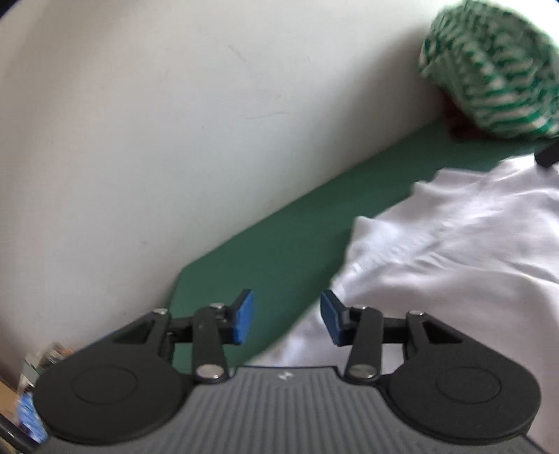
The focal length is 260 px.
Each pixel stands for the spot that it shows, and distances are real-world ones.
What is the distance between the point at (425,65) and the point at (341,88), measured point to point? Tell me briefly.
=> Just about 12.3 cm.
the point at (425,65) or the point at (358,368) nearer to camera
Tell me briefly.
=> The point at (358,368) is the nearer one.
For this image, determine the depth of the point at (498,131). Tell me briefly.
=> About 19.8 cm.
Tell me the distance from the viewpoint to the point at (341,88). Tell me briefly.
=> The depth is 31.0 cm.
70 cm: is the point at (156,144) farther than that from the camera? (yes/no)
=> No
How far into the scene is the point at (442,274), counting from the camera? Tell me briefly.
=> Its depth is about 13.2 cm.
Straight-line distance, the point at (442,274) to the point at (98,346)? Tell me briefly.
=> Somewhere around 16.7 cm.
Please tell me the depth of the point at (98,346) as seen from the camera. Tell me briefly.
=> Depth: 6.0 cm.
